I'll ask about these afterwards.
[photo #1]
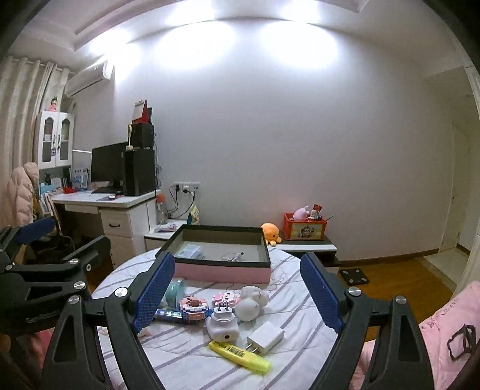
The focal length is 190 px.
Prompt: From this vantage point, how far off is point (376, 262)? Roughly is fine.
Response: ~1.6 m

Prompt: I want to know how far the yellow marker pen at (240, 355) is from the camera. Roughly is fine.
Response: ~0.2 m

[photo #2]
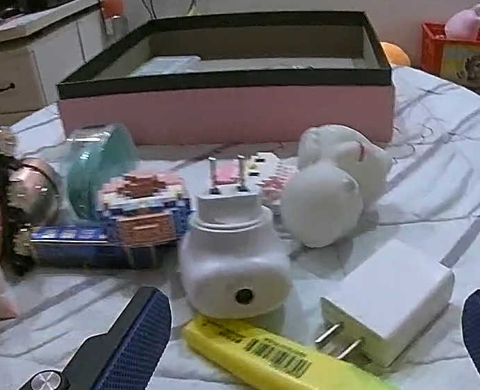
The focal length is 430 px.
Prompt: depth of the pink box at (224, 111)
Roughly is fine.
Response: ~0.3 m

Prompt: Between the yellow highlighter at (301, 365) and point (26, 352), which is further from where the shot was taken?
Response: point (26, 352)

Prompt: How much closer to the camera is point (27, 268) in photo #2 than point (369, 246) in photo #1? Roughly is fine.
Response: 1.3 m

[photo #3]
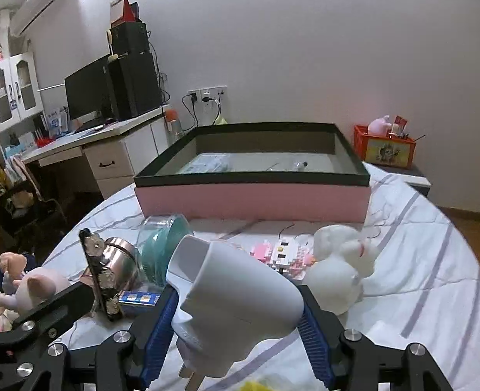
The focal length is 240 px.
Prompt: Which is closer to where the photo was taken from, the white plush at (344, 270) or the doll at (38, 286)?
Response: the doll

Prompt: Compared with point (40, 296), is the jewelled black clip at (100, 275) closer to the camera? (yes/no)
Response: no

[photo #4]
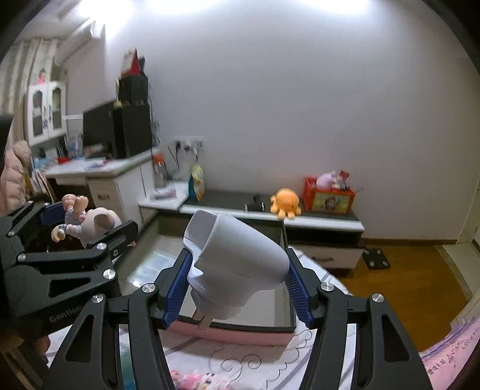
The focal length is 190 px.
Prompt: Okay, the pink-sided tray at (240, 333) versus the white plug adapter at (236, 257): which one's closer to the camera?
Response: the white plug adapter

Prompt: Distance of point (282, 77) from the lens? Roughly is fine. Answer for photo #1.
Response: ~1.3 m

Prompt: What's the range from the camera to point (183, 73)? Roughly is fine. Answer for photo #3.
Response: ~1.3 m

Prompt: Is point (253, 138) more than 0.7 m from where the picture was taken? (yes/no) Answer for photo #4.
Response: yes

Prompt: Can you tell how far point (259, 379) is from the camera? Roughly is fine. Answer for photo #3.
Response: ~0.1 m

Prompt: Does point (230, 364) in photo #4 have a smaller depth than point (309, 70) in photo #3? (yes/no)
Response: yes

